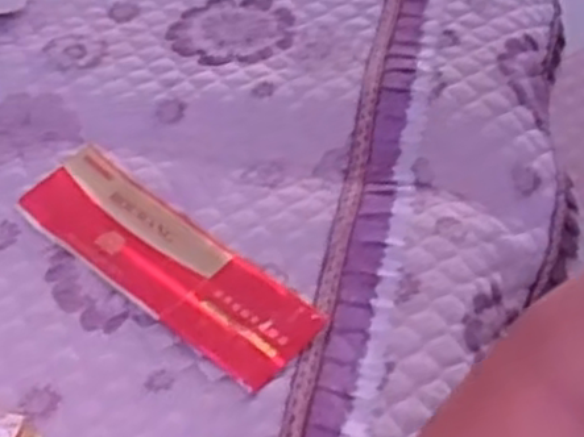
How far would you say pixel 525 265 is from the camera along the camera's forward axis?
827mm

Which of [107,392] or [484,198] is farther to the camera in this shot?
[484,198]

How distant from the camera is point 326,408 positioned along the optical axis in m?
0.67

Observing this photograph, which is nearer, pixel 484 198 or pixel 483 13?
pixel 484 198

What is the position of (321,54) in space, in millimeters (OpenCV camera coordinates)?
(29, -164, 945)

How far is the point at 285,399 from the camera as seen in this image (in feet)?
2.22

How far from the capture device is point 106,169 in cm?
82.9

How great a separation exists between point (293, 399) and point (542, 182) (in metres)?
0.34

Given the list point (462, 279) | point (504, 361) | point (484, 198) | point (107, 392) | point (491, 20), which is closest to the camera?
point (504, 361)

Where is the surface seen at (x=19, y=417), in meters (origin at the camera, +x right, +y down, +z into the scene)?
(-0.197, 0.144, 0.677)

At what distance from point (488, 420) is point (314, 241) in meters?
0.39

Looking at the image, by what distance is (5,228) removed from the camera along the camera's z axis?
2.629 feet

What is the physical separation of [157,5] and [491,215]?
43.7cm

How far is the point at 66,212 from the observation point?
79.8 cm

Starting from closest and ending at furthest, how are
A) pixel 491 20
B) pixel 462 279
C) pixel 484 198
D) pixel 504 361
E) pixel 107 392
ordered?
pixel 504 361
pixel 107 392
pixel 462 279
pixel 484 198
pixel 491 20

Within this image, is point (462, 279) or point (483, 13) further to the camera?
point (483, 13)

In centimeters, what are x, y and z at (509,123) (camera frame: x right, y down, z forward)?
(20.5, -9.0, 89.2)

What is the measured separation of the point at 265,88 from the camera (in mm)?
900

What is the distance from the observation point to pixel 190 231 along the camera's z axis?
2.590 ft

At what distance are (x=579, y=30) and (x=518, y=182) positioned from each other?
0.89 meters

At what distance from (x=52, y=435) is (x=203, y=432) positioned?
4.29 inches

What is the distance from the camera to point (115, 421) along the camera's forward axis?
67.5 centimetres

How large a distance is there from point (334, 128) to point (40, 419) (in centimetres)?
37.3
